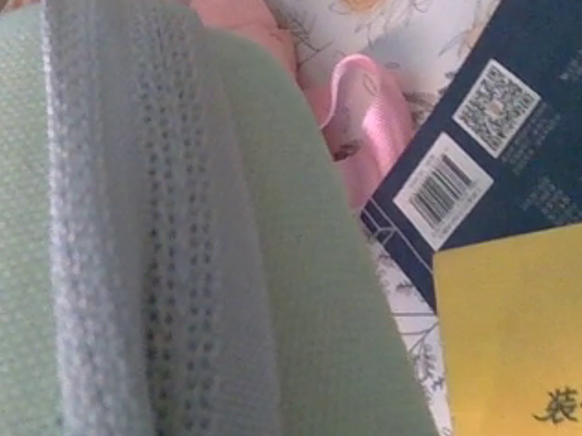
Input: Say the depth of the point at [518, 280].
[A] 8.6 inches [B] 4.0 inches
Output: [A] 8.6 inches
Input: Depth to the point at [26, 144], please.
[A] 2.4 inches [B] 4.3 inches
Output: [A] 2.4 inches
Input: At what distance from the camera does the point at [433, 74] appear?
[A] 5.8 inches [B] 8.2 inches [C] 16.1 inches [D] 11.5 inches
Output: [D] 11.5 inches
